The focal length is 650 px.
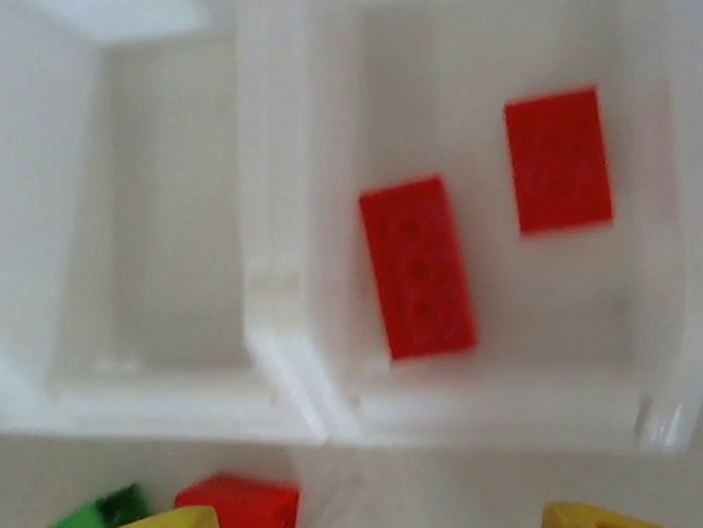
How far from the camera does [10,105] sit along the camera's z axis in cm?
24.4

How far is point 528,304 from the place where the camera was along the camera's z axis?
24.3cm

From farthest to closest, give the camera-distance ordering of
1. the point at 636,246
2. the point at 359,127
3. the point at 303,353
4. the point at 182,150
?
the point at 182,150 > the point at 359,127 > the point at 636,246 > the point at 303,353

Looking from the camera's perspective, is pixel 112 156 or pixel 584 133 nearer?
pixel 584 133

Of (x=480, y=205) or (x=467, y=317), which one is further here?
(x=480, y=205)

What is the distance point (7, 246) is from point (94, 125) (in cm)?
7.6

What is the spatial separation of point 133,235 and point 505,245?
0.164 meters

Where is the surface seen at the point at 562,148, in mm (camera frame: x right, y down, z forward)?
(71, -39, 217)

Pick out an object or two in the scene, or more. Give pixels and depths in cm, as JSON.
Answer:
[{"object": "red block", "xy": [244, 517], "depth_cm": 23.9}]

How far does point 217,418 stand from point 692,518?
0.581 ft

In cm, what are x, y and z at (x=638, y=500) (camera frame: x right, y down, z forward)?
(10.6, 8.7, 22.9)

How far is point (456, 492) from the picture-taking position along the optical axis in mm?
248

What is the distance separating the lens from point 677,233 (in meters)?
0.162

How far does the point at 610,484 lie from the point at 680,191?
0.405 feet

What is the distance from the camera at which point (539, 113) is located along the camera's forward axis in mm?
219

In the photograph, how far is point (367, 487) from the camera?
0.258m

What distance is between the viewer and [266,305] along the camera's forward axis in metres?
0.189

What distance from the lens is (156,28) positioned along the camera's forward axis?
0.279 metres
